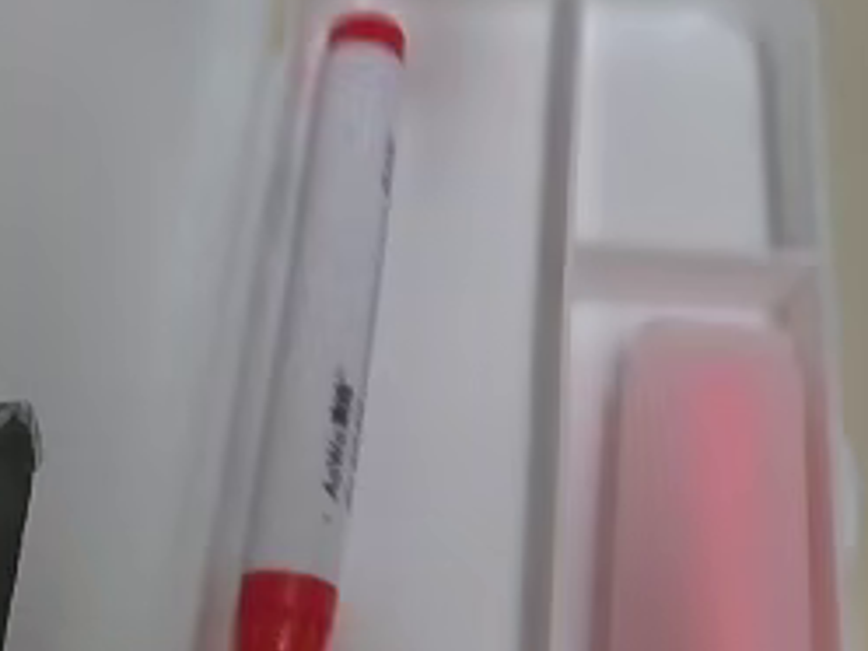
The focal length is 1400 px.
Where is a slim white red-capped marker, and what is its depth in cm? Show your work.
Location: (313, 428)
Endpoints: (266, 414), (362, 428)
Size in the image = √((362 - 266)² + (428 - 414)²) = 97 px
Actual size ≈ 1.4 cm
Depth = focal length · actual size / size in the image = 1400 · 1.4 / 97 = 20.2 cm
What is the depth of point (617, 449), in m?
0.203
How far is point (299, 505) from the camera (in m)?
0.192
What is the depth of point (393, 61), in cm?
22.8
